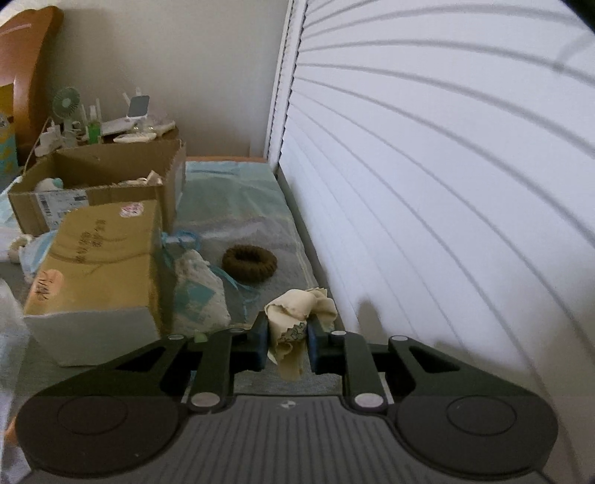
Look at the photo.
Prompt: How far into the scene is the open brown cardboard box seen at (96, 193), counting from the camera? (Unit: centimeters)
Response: 23.3 centimeters

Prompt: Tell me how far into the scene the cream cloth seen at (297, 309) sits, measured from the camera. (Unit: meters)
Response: 0.137 meters

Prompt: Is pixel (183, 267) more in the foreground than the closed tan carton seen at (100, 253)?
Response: no

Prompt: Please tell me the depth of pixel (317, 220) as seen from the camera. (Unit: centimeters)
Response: 31.5 centimeters

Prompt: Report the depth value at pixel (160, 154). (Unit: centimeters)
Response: 34.4 centimeters

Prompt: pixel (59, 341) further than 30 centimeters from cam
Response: no

